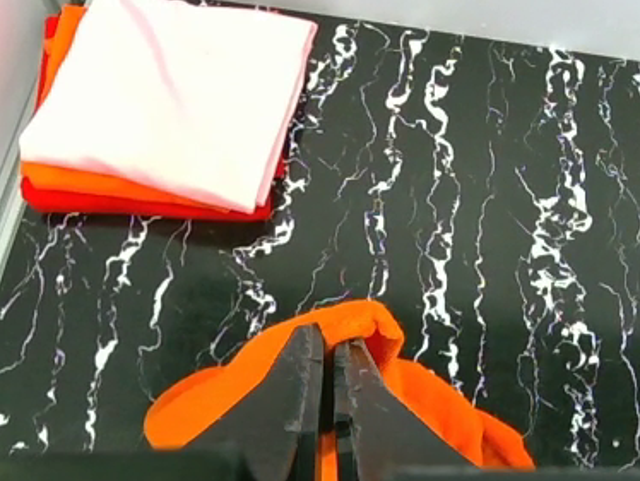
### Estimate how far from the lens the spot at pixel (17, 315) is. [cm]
I'd say 59.4 cm.

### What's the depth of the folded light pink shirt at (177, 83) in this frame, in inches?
It's roughly 24.4 in from the lens.

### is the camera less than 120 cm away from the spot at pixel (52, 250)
yes

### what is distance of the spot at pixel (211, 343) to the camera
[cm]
Its depth is about 58.7 cm.

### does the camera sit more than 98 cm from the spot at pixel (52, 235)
no

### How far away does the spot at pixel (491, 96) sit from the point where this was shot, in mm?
Estimated at 694 mm.

